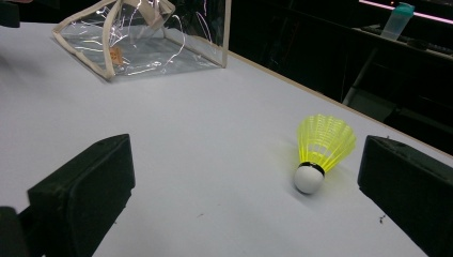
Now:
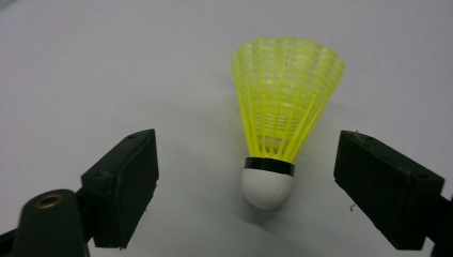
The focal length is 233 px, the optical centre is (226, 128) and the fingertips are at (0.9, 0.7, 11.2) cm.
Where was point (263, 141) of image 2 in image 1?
[311, 156]
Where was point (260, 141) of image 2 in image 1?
[309, 156]
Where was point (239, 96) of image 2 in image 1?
[301, 138]
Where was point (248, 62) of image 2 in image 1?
[310, 123]
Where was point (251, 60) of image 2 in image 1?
[312, 122]
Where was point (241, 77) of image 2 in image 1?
[305, 129]
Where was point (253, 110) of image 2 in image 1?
[308, 142]
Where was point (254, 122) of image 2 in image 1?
[308, 148]
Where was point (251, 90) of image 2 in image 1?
[309, 134]
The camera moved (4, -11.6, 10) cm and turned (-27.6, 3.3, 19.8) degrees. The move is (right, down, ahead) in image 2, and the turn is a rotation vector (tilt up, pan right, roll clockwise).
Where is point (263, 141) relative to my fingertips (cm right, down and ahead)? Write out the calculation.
Match in image 1: (311, 156)
Lens distortion: small
With the camera's turn undone = (311, 156) rotated by (27.6, -3.3, -19.8) degrees = (287, 11)
Parallax in y = 11 − 141 = -130 px
Pixels from centre = 11 − 128 = -117 px
Depth = (focal length × move down − pixels from centre × move ahead) ÷ parallax = (233 × (-11.6) − (-117) × 10) ÷ (-130) = (-2702.8 − (-1170)) ÷ (-130) = -1532.8 ÷ (-130) = 11.8 cm
Right of the camera = (x − centre x) × depth ÷ focal length = (263 − 226) × 11.8 ÷ 233 = 1.9 cm
Down from the camera = (y − centre y) × depth ÷ focal length = (141 − 128) × 11.8 ÷ 233 = 0.7 cm
From the fingertips = (right, down, depth) − fingertips = (1.9, 0.7, 11.8) − (0.9, 0.7, 11.2) = (1.0, 0.0, 0.6) cm
Between the fingers? maybe
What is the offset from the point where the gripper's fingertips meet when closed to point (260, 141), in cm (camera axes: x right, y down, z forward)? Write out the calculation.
Match in image 1: (309, 156)
Lens distortion: small
With the camera's turn undone = (309, 156) rotated by (27.6, -3.3, -19.8) degrees = (285, 12)
Parallax in y = 12 − 141 = -129 px
Pixels from centre = 12 − 128 = -116 px
Depth = (focal length × move down − pixels from centre × move ahead) ÷ parallax = (233 × (-11.6) − (-116) × 10) ÷ (-129) = (-2702.8 − (-1160)) ÷ (-129) = -1542.8 ÷ (-129) = 12.0 cm
Right of the camera = (x − centre x) × depth ÷ focal length = (260 − 226) × 12.0 ÷ 233 = 1.8 cm
Down from the camera = (y − centre y) × depth ÷ focal length = (141 − 128) × 12.0 ÷ 233 = 0.7 cm
From the fingertips = (right, down, depth) − fingertips = (1.8, 0.7, 12.0) − (0.9, 0.7, 11.2) = (0.9, 0.0, 0.8) cm
Between the fingers? maybe
